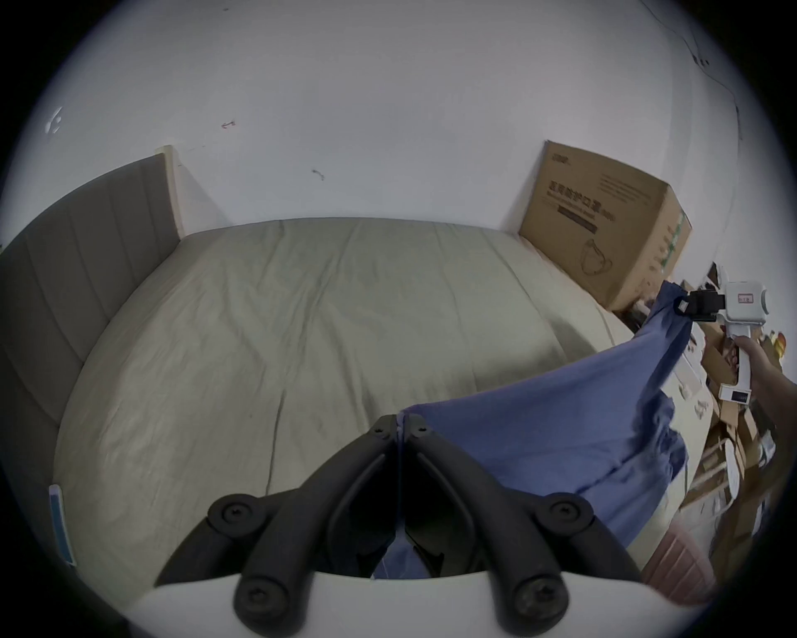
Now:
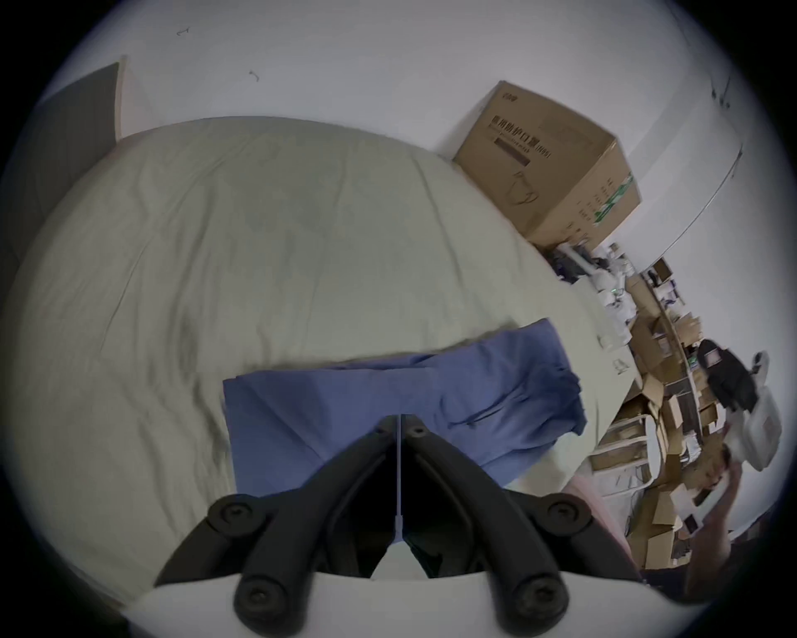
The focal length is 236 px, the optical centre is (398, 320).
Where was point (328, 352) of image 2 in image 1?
hidden
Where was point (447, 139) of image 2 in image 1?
[510, 214]
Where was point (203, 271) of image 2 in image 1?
hidden
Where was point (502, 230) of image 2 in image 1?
[589, 310]
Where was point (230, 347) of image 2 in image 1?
hidden
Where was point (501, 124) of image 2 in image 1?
[559, 190]
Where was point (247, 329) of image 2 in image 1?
hidden
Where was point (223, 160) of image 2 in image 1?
[324, 282]
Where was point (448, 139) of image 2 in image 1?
[511, 213]
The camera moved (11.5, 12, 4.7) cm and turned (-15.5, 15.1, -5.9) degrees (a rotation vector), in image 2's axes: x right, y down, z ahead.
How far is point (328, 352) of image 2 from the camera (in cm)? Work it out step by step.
Match in image 1: hidden, so can't triangulate
Estimated depth ≈ 22.7 cm
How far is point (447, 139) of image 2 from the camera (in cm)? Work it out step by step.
Match in image 1: (510, 214)
Lens distortion: too large to triangulate
Estimated depth ≈ 86.7 cm
